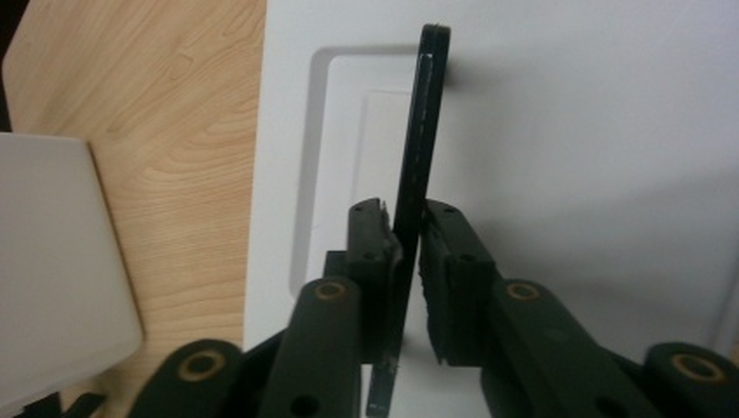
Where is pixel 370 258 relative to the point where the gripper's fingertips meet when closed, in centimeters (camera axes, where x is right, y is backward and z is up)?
(-0.9, 3.3, -0.4)

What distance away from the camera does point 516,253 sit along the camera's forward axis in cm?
13.2

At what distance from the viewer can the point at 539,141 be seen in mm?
124

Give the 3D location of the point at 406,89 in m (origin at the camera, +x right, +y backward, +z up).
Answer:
(0.014, -0.142, 0.045)

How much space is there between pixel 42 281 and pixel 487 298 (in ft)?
1.174

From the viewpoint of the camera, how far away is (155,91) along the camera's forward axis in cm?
28.9

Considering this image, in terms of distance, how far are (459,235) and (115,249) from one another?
1.199ft

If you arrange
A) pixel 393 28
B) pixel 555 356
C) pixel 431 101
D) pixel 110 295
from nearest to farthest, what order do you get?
pixel 555 356 < pixel 431 101 < pixel 393 28 < pixel 110 295

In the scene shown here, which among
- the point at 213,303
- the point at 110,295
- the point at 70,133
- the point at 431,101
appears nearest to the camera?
the point at 431,101

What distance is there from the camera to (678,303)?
11.0 cm

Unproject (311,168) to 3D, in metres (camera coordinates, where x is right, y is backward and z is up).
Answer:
(-0.026, -0.170, 0.018)

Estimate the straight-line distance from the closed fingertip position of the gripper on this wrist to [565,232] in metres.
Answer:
0.056

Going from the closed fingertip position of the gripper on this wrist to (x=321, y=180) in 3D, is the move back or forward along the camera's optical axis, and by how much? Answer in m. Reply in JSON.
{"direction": "forward", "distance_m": 0.058}

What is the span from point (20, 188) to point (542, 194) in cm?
39.1

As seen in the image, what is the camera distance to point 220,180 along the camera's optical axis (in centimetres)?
25.1

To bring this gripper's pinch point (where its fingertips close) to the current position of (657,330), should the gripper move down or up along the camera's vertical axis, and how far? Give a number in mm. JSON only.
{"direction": "down", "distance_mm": 30}

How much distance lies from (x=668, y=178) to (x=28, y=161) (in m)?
0.436

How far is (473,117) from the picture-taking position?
0.134m

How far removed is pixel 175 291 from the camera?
30.2 cm

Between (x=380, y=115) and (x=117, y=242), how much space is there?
1.077 ft

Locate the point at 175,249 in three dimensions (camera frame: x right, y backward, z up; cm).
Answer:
(-15.1, -29.5, -3.2)

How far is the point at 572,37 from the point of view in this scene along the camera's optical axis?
0.115 m

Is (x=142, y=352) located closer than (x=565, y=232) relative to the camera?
No

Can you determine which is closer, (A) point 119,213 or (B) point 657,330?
(B) point 657,330

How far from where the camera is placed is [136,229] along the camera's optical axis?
331mm

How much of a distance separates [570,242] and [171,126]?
10.82 inches

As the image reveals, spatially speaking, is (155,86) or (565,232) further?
(155,86)
